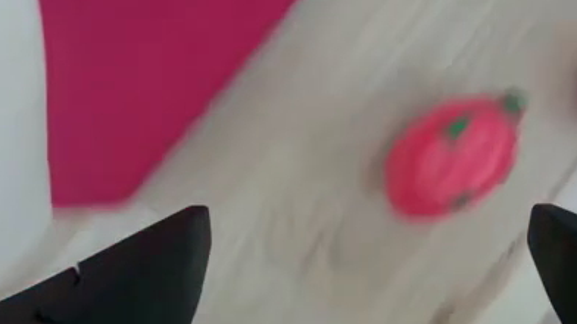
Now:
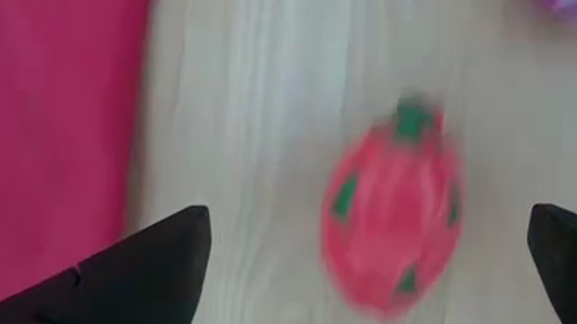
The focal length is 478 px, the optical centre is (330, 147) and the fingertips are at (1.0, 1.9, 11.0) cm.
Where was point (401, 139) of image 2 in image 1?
[506, 112]
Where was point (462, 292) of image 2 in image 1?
[442, 229]
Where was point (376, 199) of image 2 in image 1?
[468, 141]
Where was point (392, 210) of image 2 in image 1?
[476, 153]
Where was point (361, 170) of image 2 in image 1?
[470, 118]
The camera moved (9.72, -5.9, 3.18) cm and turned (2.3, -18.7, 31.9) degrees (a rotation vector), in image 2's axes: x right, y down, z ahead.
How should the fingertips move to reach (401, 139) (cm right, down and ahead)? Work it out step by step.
In image 1: (506, 112)
Lens distortion: small
With the camera's turn undone = (506, 112) rotated by (-2.3, 18.7, -31.9) degrees = (652, -25)
Disparity in x = 652 - 401 = 251 px
Pixels from centre = 652 - 330 = 322 px
Depth = (focal length * move right - pixels from centre * move ahead) / disparity = (478 * 9.72 - 322 * 3.18) / 251 = (4646.16 - 1023.96) / 251 = 3622.2 / 251 = 14.4 cm
Right of the camera = (x - centre x) * depth / focal length = (401 - 330) * 14.4 / 478 = 2.1 cm
Down from the camera = (y - centre y) * depth / focal length = (139 - 147) * 14.4 / 478 = -0.2 cm
From the fingertips = (right, down, depth) - fingertips = (2.1, -0.2, 14.4) - (1.0, 1.9, 11.0) = (1.1, -2.1, 3.4) cm
Between the fingers? no
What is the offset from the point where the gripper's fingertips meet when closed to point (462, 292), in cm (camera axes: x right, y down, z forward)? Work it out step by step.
In image 1: (442, 229)
Lens distortion: small
With the camera's turn undone = (442, 229) rotated by (-2.3, 18.7, -31.9) degrees = (659, 132)
Disparity in x = 659 - 462 = 197 px
Pixels from centre = 659 - 330 = 329 px
Depth = (focal length * move right - pixels from centre * move ahead) / disparity = (478 * 9.72 - 329 * 3.18) / 197 = (4646.16 - 1046.22) / 197 = 3599.94 / 197 = 18.3 cm
Right of the camera = (x - centre x) * depth / focal length = (462 - 330) * 18.3 / 478 = 5.1 cm
Down from the camera = (y - centre y) * depth / focal length = (292 - 147) * 18.3 / 478 = 5.6 cm
From the fingertips = (right, down, depth) - fingertips = (5.1, 5.6, 18.3) - (1.0, 1.9, 11.0) = (4.1, 3.7, 7.3) cm
Between the fingers? no
